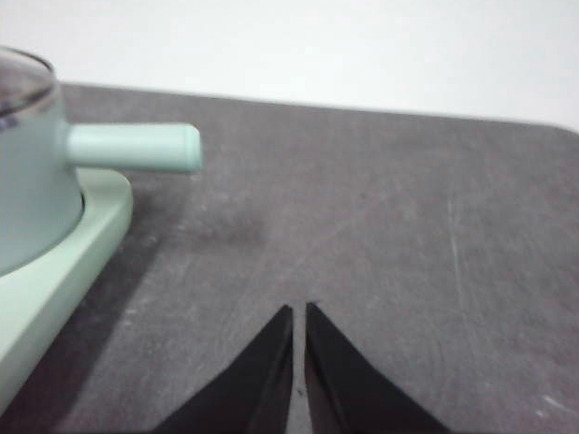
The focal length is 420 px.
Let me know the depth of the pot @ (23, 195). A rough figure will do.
24 centimetres.

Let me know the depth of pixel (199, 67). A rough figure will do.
69 centimetres.

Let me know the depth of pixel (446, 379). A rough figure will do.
27 centimetres.

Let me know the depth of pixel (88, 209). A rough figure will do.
30 centimetres.

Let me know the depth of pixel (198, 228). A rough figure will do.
39 centimetres.

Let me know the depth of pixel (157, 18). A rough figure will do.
66 centimetres.

